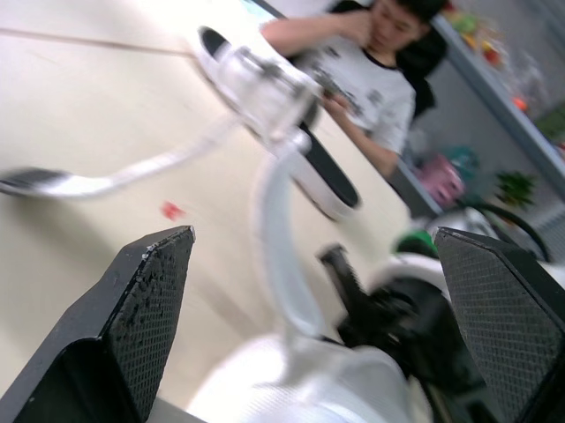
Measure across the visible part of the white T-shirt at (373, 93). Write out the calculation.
True size ≈ 37.4 cm
Opposite edges: (322, 43), (408, 127)
Size in pixels = √((408 - 322)² + (127 - 43)²) = 120 px
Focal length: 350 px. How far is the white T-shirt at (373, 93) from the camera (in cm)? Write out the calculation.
Distance from the camera = focal length · true size / size in pixels = 350 · 37.4 / 120 = 109.1 cm
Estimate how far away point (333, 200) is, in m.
0.367
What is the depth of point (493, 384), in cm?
7.4
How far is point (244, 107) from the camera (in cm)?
36.4
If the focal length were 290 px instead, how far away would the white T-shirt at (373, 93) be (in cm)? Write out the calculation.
Distance from the camera = focal length · true size / size in pixels = 290 · 37.4 / 120 = 90.4 cm
